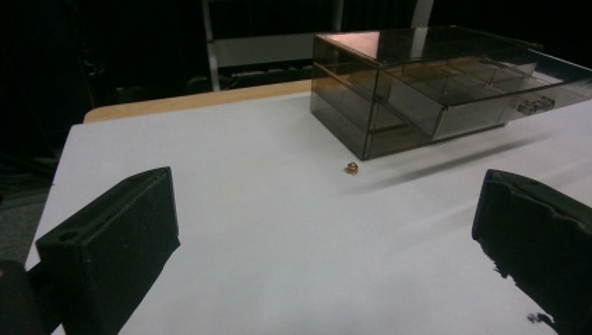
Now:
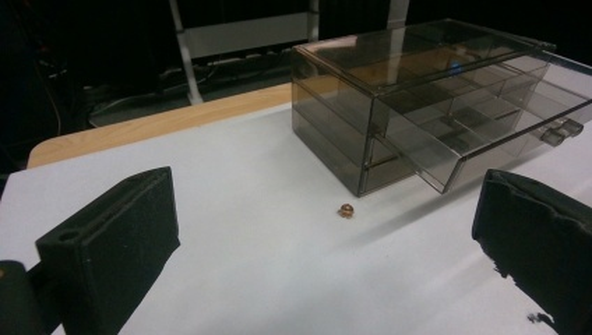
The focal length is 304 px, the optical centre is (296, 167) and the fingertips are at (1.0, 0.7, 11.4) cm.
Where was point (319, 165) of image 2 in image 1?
[330, 137]
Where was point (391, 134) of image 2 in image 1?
[393, 101]
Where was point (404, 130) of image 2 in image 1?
[403, 98]
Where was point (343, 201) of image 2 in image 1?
[349, 161]
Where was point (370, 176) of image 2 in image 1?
[375, 142]
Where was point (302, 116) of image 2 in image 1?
[319, 96]
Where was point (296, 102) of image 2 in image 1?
[315, 82]
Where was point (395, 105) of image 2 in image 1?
[398, 77]
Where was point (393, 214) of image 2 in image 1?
[392, 174]
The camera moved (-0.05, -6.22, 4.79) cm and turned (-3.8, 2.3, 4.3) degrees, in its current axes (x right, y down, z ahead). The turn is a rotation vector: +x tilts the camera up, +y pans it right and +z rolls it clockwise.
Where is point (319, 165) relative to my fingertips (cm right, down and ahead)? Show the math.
Same point in image 1: (330, 137)
Lens distortion: small
Without the rotation = (330, 137) rotated by (3.8, -2.3, -4.3) degrees = (315, 115)
Shift in y = 115 - 165 = -50 px
Pixels from centre = 115 - 167 = -52 px
Depth = (focal length * move down - pixels from centre * move ahead) / shift = (304 * (-6.22) - (-52) * 4.79) / (-50) = (-1890.88 - (-249.08)) / (-50) = -1641.8 / (-50) = 32.8 cm
Right of the camera = (x - centre x) * depth / focal length = (319 - 296) * 32.8 / 304 = 2.5 cm
Down from the camera = (y - centre y) * depth / focal length = (165 - 167) * 32.8 / 304 = -0.2 cm
Offset = (right, down, depth) - fingertips = (2.5, -0.2, 32.8) - (1.0, 0.7, 11.4) = (1.5, -0.9, 21.4) cm
Between the fingers? no
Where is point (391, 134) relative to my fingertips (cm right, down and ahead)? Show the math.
Same point in image 1: (393, 101)
Lens distortion: small
Without the rotation = (393, 101) rotated by (3.8, -2.3, -4.3) degrees = (375, 74)
Shift in y = 74 - 134 = -60 px
Pixels from centre = 74 - 167 = -93 px
Depth = (focal length * move down - pixels from centre * move ahead) / shift = (304 * (-6.22) - (-93) * 4.79) / (-60) = (-1890.88 - (-445.47)) / (-60) = -1445.41 / (-60) = 24.1 cm
Right of the camera = (x - centre x) * depth / focal length = (391 - 296) * 24.1 / 304 = 7.5 cm
Down from the camera = (y - centre y) * depth / focal length = (134 - 167) * 24.1 / 304 = -2.6 cm
Offset = (right, down, depth) - fingertips = (7.5, -2.6, 24.1) - (1.0, 0.7, 11.4) = (6.5, -3.3, 12.7) cm
Between the fingers? no
